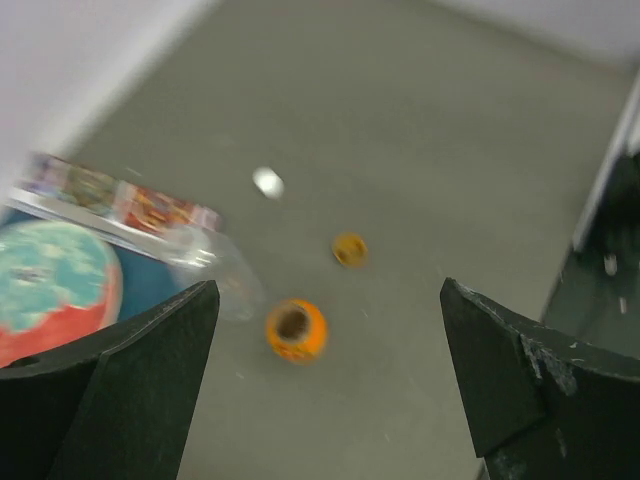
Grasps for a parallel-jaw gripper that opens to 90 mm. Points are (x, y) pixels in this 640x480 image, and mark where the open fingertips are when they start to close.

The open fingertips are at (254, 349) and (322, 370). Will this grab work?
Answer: No

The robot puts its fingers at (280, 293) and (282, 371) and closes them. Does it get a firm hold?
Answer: Yes

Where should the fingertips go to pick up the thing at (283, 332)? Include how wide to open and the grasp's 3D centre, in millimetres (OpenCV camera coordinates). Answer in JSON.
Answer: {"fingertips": [[263, 350], [328, 310]], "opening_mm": 80, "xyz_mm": [-30, 95, 412]}

